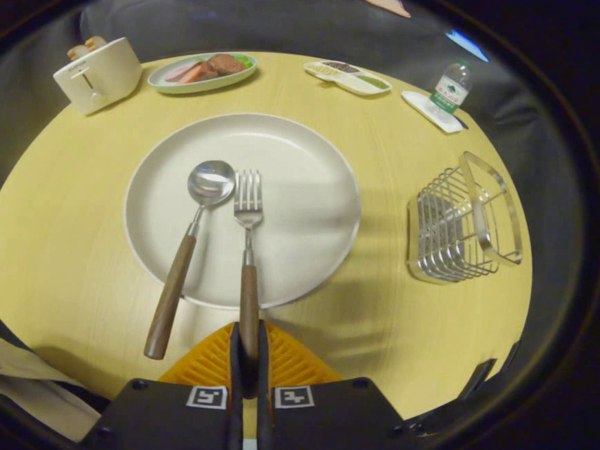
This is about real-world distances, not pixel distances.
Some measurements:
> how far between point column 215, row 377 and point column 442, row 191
Around 221mm
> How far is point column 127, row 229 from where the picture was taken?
Around 142mm
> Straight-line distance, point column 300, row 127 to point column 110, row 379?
Around 360mm
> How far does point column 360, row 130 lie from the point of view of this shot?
Around 282mm
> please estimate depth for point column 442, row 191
Around 171mm
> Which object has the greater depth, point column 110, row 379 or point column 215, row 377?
Point column 110, row 379
